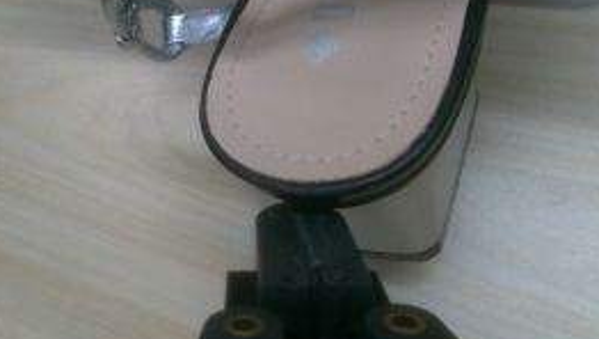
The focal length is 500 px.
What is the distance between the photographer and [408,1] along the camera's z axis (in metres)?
0.102

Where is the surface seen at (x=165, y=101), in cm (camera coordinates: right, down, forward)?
(-5.0, -2.5, 18.4)

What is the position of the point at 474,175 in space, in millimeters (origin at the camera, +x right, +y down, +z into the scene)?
(51, 2, 153)

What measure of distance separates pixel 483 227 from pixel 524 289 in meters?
0.020

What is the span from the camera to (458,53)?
0.304 ft

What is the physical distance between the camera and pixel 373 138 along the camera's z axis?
89 mm

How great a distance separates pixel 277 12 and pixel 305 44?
0.055 feet

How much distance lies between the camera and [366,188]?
87 mm

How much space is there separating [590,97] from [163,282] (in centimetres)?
14.2

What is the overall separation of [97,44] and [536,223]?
0.563ft

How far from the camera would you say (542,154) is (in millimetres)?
151

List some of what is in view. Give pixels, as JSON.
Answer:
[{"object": "small metal buckle", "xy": [149, 21]}]

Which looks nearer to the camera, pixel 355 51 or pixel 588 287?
pixel 355 51

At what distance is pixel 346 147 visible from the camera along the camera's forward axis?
90mm

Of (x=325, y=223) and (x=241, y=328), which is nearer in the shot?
(x=241, y=328)

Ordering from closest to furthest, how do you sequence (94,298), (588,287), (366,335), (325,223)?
(366,335) < (325,223) < (588,287) < (94,298)

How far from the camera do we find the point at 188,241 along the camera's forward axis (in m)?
0.165

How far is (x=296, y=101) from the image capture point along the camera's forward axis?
9.8cm
